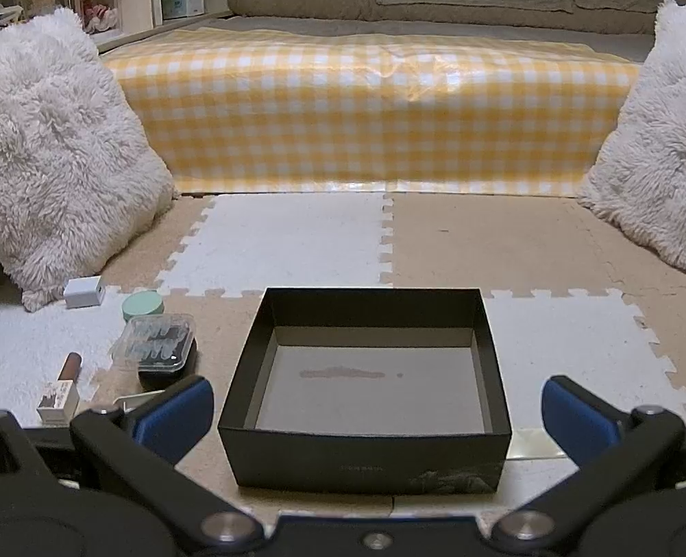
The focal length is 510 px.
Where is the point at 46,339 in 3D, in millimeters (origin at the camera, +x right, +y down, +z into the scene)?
(-346, 74, 520)

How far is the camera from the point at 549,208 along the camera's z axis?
2.452 feet

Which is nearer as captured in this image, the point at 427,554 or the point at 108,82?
the point at 427,554

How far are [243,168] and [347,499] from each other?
61.4cm

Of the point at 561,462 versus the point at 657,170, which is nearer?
the point at 561,462

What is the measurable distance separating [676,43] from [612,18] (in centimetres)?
125.6

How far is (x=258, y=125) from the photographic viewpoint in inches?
30.09

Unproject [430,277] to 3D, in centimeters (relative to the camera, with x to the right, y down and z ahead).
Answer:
(10.4, -0.1, 60.3)

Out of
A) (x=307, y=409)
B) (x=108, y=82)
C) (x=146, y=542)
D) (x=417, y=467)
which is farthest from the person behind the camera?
(x=108, y=82)

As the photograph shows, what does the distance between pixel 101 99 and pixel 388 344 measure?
52.9 centimetres

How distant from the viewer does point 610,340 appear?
1.565ft

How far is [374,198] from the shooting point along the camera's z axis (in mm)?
803

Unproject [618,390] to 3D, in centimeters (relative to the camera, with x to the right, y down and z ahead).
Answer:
(25.3, 10.8, 41.5)

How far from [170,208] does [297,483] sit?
58.8 centimetres

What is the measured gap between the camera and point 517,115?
70.9 centimetres

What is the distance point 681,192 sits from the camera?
0.55 metres

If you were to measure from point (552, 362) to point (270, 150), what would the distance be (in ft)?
1.80

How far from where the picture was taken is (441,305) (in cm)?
46.0

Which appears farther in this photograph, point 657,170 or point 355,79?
point 355,79

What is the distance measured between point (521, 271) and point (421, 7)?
1362 millimetres

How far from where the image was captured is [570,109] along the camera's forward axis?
2.271 feet

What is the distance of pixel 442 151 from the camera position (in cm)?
76.8

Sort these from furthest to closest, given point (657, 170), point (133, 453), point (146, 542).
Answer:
point (657, 170) > point (133, 453) > point (146, 542)
